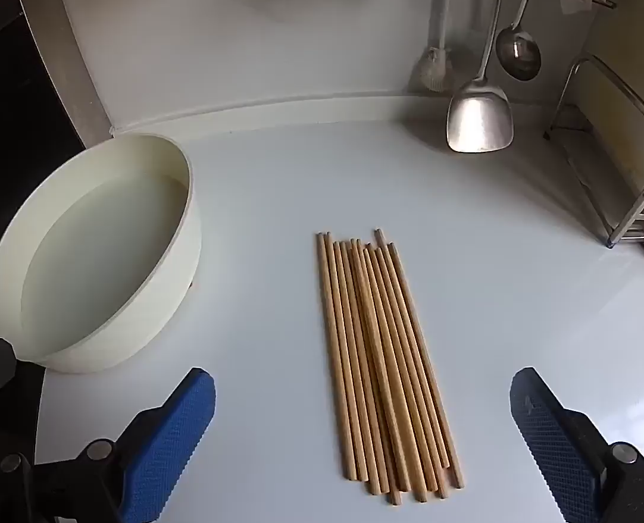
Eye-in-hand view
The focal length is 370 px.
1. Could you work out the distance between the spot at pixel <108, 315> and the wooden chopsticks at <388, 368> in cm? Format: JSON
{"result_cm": 26.9}
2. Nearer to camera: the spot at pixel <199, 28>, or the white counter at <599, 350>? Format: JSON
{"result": "white counter at <599, 350>"}
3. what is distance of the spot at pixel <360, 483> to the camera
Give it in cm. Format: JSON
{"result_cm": 24.0}
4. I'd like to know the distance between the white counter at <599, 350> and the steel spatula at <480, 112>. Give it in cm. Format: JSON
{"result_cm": 30.3}
